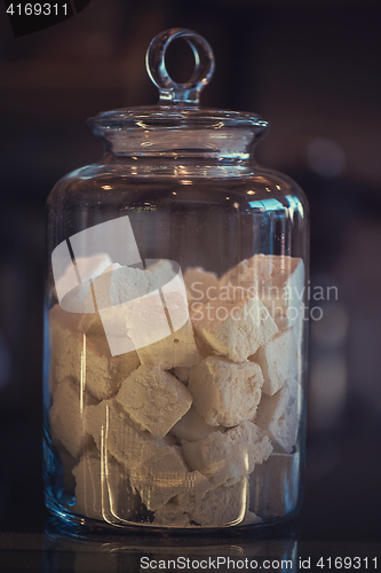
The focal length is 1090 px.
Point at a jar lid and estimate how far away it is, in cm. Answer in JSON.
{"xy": [175, 107], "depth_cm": 62.9}
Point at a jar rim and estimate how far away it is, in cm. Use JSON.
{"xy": [174, 118], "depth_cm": 60.6}
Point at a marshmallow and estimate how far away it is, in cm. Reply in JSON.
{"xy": [86, 358], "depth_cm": 61.0}
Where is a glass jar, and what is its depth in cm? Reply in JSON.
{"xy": [174, 321], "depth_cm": 59.2}
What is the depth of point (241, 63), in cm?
81.2
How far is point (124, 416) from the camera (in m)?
0.596
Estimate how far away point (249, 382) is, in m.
0.598
